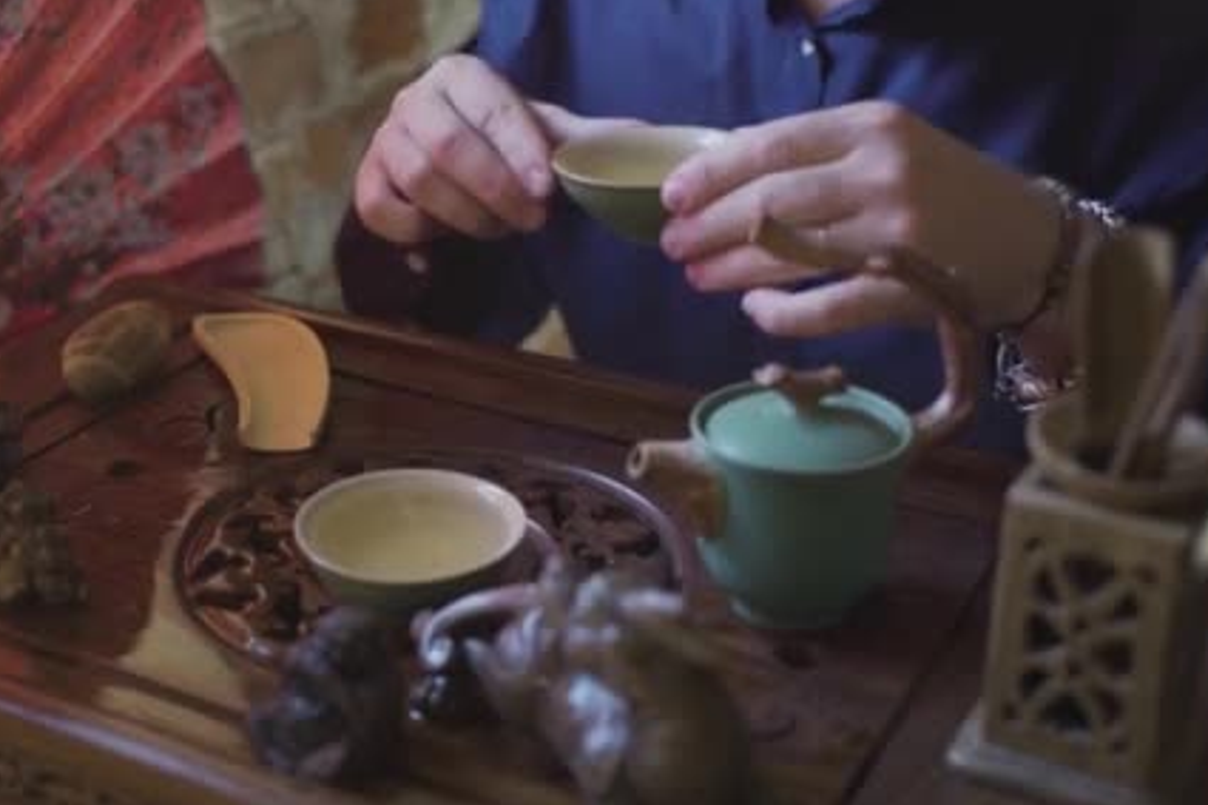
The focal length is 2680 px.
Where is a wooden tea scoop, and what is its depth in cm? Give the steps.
Location: (1118, 331)
Edge pixels: (1095, 462), (1141, 228)
Size in pixels = √((1141 - 1095)² + (462 - 228)²) = 238 px
Real size ≈ 6.3 cm
Distance from the camera = focal length · real size / size in pixels = 2680 · 6.3 / 238 = 70.9 cm
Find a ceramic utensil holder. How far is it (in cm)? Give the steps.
Location: (1101, 627)
Edge pixels: (1061, 803), (1186, 422)
Size in pixels = √((1186 - 1061)² + (803 - 422)²) = 401 px
Real size ≈ 11.1 cm
Distance from the camera = focal length · real size / size in pixels = 2680 · 11.1 / 401 = 74.2 cm
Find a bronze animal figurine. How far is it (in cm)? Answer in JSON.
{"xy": [615, 709], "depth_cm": 74.5}
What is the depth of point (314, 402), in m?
1.006
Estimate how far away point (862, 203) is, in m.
0.896
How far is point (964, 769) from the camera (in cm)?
77.3
